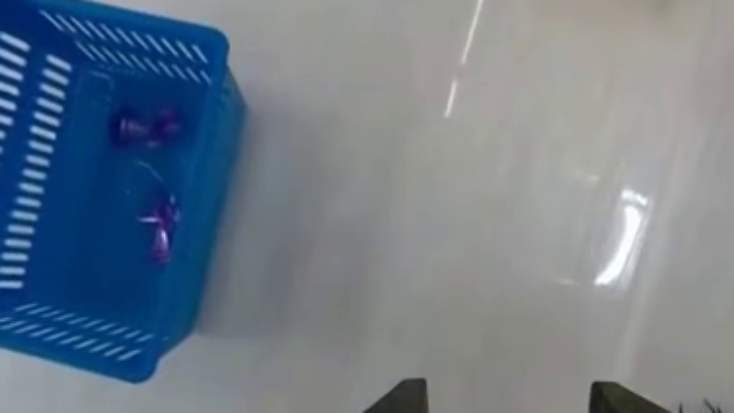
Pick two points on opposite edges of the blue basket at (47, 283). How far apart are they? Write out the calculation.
Actual size ≈ 15.0 cm
Edge pixels: (41, 358), (122, 11)
Size in pixels = sqrt((122 - 41)^2 + (358 - 11)^2) = 356 px
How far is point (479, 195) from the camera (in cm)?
31.2
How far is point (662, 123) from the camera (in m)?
0.31
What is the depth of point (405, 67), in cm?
31.3
